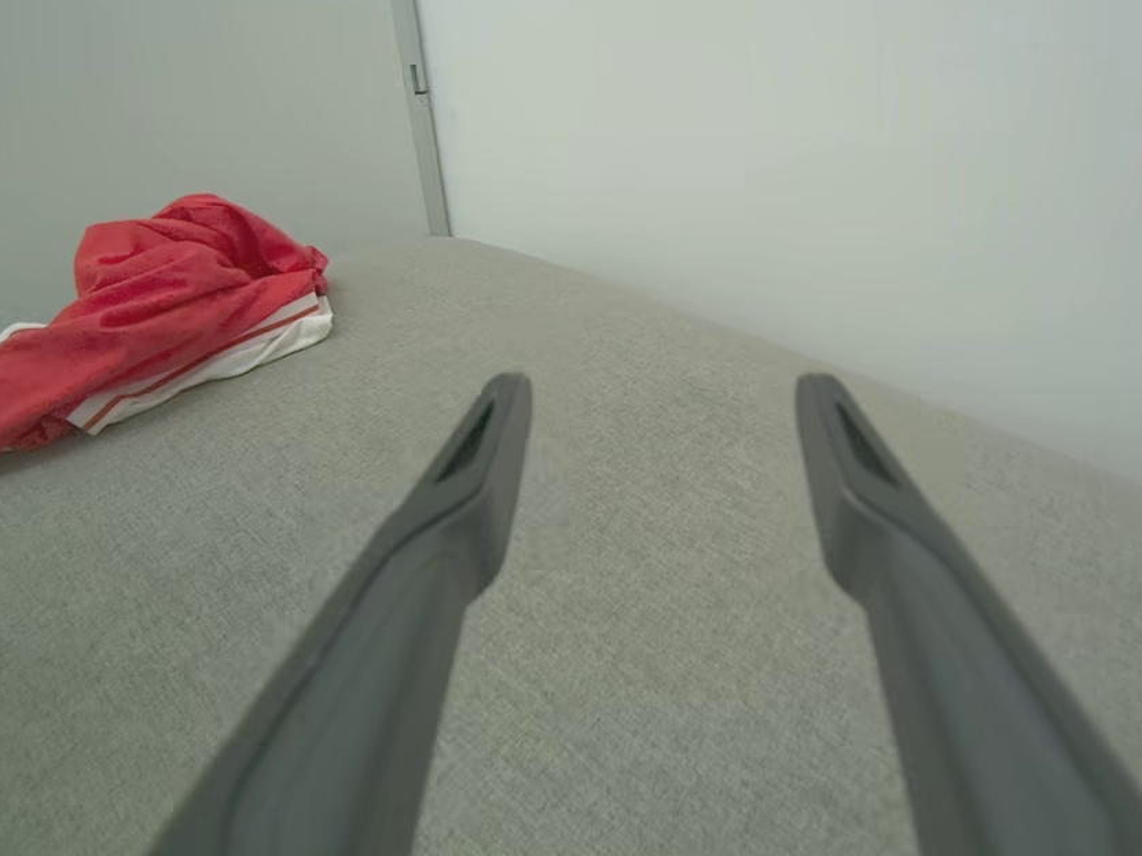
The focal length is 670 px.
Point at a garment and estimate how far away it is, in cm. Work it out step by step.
Position in the image: (136, 312)
Endpoints: (75, 257), (139, 414)
Apparent size = √((139 − 75)² + (414 − 257)²) = 170 px
Actual size ≈ 9.2 cm
Distance = focal length × actual size / apparent size = 670 × 9.2 / 170 = 36.3 cm
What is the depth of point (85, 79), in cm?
58.4
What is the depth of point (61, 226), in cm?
60.3
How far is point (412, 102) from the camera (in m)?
0.836
